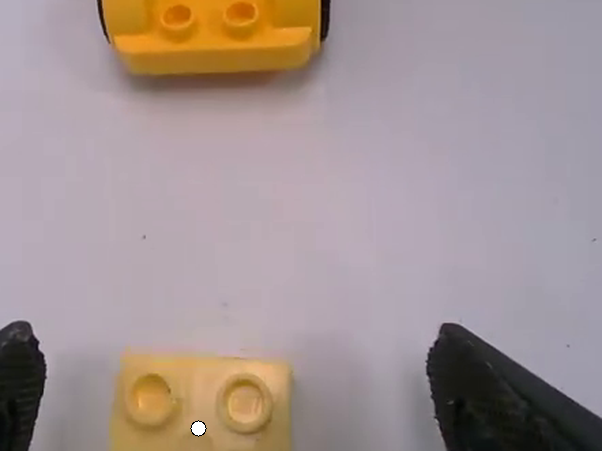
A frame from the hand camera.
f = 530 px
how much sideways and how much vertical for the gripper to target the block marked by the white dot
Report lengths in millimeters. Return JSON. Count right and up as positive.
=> {"right_mm": -6, "up_mm": -9}
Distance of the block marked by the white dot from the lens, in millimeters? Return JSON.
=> {"value_mm": 91}
